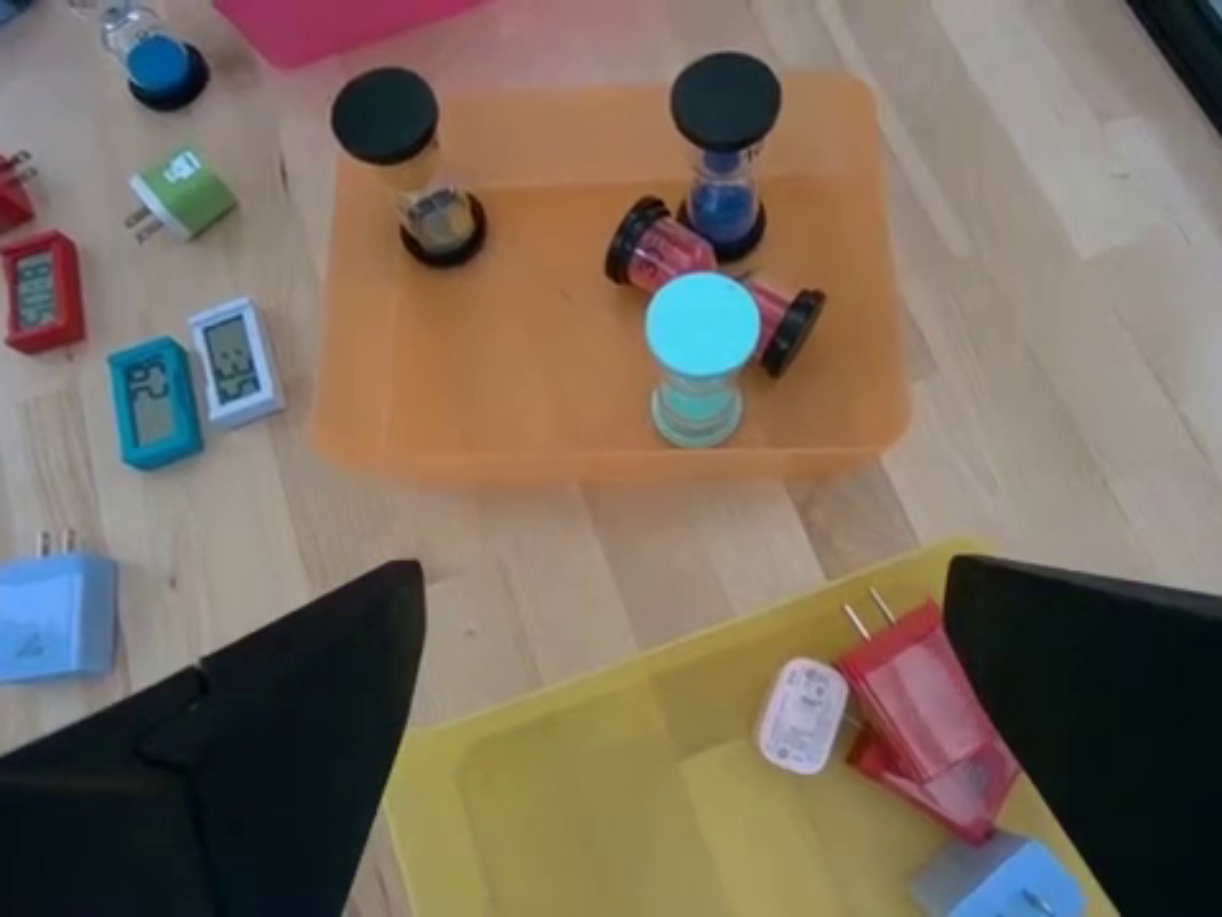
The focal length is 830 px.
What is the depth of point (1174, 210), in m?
0.42
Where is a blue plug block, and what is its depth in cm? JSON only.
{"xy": [52, 622], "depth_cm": 37.9}
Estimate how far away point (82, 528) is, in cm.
41.9
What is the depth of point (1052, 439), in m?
0.40
